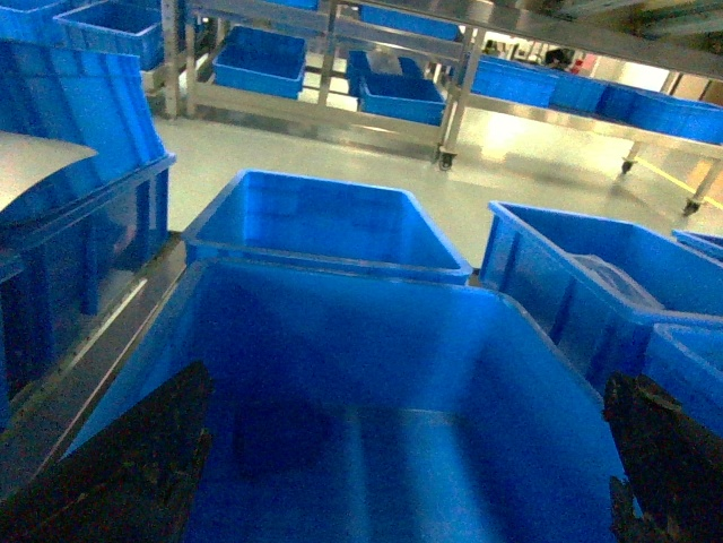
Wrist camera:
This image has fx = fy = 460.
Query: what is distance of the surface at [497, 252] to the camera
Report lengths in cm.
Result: 88.1
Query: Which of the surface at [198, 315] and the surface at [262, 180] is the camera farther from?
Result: surface at [262, 180]
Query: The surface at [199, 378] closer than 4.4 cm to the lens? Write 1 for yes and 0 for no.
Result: 0
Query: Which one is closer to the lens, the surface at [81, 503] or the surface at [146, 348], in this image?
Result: surface at [81, 503]
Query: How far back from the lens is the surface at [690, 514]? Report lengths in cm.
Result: 7.4
